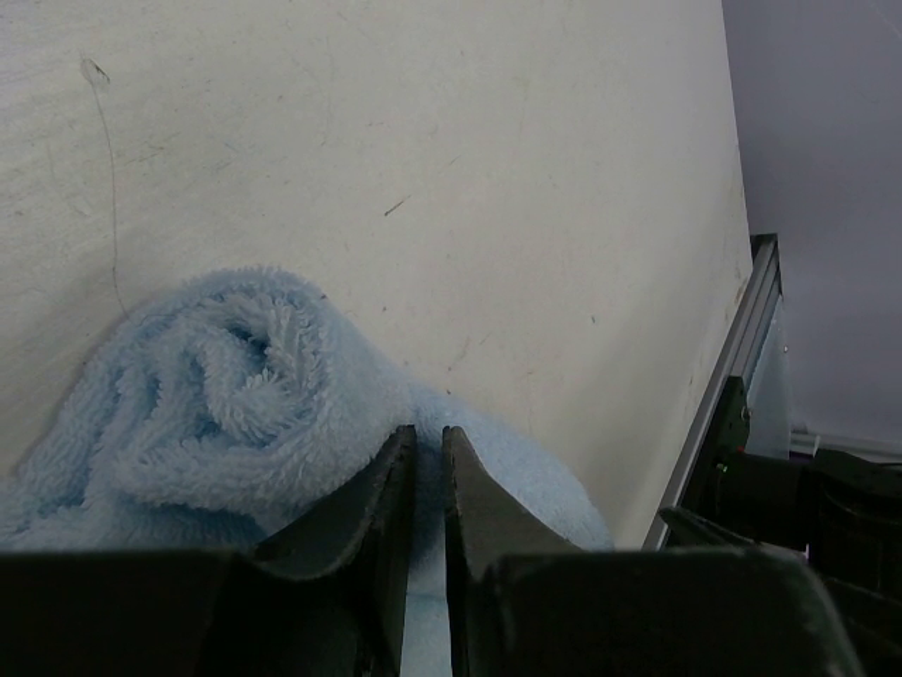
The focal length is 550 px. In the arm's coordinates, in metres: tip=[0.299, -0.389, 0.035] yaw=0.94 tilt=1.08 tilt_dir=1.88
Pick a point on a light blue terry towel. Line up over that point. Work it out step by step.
Light blue terry towel: pixel (236, 401)
Going straight down, the gripper lands at: (429, 433)
Gap right in the picture ≈ -0.057 m
Gap up in the picture ≈ 0.015 m
Picture right, in the arm's axes = (cos(yaw), sin(yaw)) = (cos(0.94), sin(0.94)) = (0.590, 0.808)
Picture up, in the arm's axes = (-sin(yaw), cos(yaw)) = (-0.808, 0.590)
Move = gap right * picture right + gap up * picture up = -0.057 * (0.590, 0.808) + 0.015 * (-0.808, 0.590) = (-0.046, -0.037) m
Target = tip + move = (0.299, -0.389) + (-0.046, -0.037) = (0.253, -0.426) m
Distance to move = sqrt((-0.046)^2 + (-0.037)^2) = 0.059 m
Lined up before the move (within 0.02 m)? 0.059 >= 0.02, so no
